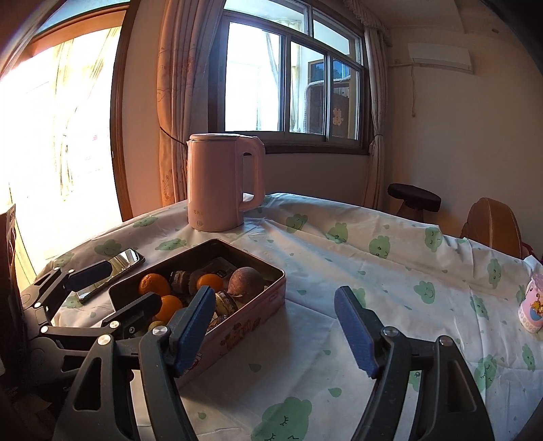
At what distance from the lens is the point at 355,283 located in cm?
29.6

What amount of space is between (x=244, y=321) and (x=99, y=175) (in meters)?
1.10

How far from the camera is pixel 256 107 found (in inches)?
48.94

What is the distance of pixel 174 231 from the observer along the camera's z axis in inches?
17.81

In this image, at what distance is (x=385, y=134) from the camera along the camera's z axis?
6.569 feet

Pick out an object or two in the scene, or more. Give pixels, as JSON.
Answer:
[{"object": "small pink printed container", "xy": [532, 307]}]

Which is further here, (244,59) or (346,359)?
(244,59)

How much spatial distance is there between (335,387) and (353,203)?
224.6 cm

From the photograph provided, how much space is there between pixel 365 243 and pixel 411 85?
2.53 m

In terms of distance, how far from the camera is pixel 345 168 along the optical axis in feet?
6.21

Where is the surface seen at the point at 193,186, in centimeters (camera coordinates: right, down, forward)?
(-17.6, -10.3, 42.6)

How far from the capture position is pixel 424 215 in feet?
6.48

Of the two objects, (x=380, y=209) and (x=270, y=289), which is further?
(x=380, y=209)

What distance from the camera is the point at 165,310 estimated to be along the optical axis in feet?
0.69

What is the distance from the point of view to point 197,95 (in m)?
0.82

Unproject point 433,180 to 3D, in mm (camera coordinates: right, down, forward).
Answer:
(1794, -593, 1785)

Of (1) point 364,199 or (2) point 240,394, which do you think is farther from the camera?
(1) point 364,199

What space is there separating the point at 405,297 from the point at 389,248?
123mm
